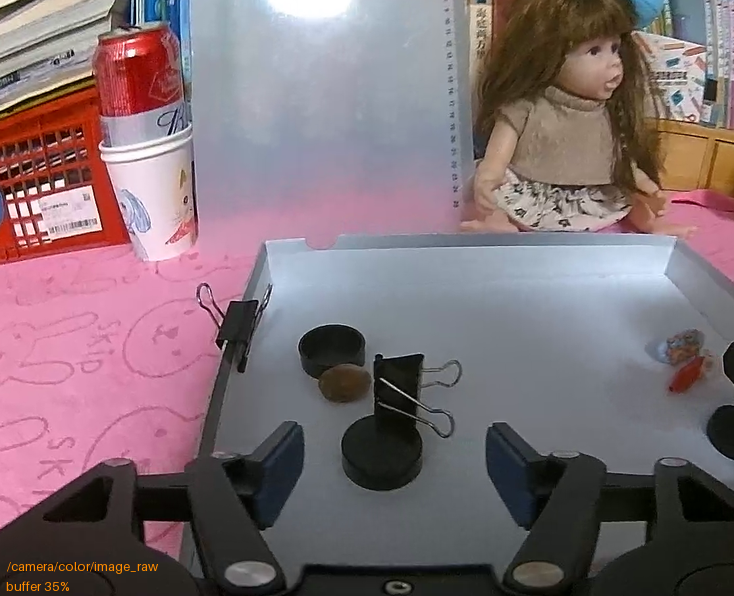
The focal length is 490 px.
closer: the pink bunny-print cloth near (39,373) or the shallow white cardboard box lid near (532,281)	The pink bunny-print cloth
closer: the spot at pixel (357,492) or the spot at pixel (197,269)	The spot at pixel (357,492)
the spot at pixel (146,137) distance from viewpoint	31.3 cm
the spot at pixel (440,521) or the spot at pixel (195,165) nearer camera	The spot at pixel (440,521)
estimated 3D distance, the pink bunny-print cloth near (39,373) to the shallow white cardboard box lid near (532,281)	32.2 cm
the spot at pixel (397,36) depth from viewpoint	35.4 cm
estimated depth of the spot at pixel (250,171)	36.8 cm
